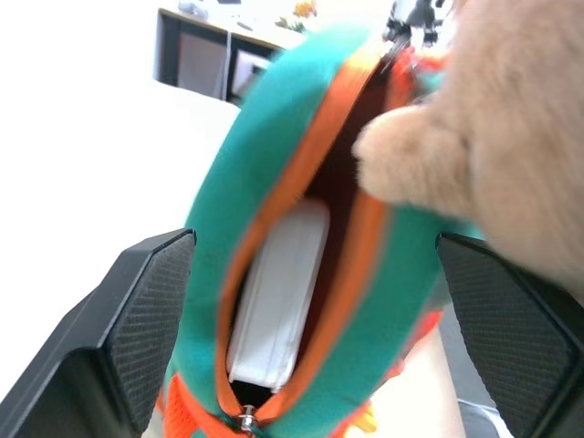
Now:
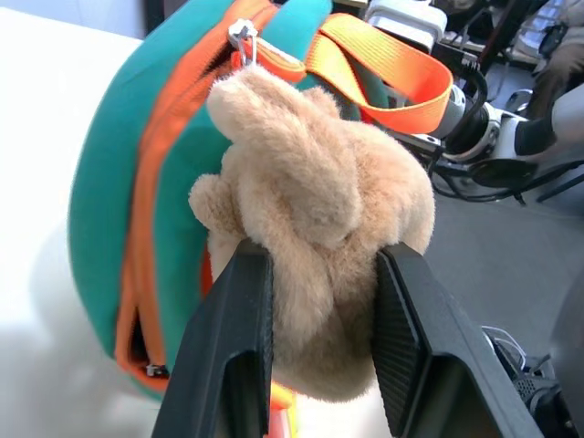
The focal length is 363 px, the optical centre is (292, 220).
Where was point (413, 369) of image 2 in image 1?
on the gripper
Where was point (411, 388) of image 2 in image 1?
on the gripper
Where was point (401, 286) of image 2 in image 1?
on the gripper
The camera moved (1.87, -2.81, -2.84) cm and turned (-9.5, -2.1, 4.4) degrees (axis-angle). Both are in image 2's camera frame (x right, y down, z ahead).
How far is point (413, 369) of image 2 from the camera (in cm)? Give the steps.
Same point in image 1: it moves with the camera, so can't triangulate
Estimated depth ≈ 6.1 cm
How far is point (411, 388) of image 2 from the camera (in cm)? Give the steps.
Same point in image 1: it moves with the camera, so can't triangulate
Estimated depth ≈ 6.3 cm
